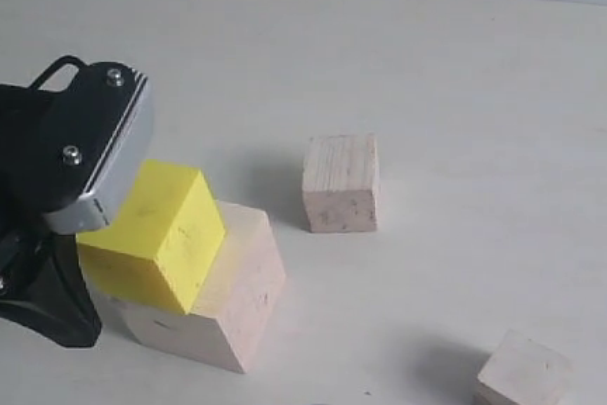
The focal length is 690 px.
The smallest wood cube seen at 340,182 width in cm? roughly 5 centimetres
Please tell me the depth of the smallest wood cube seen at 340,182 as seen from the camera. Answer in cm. roughly 47 centimetres
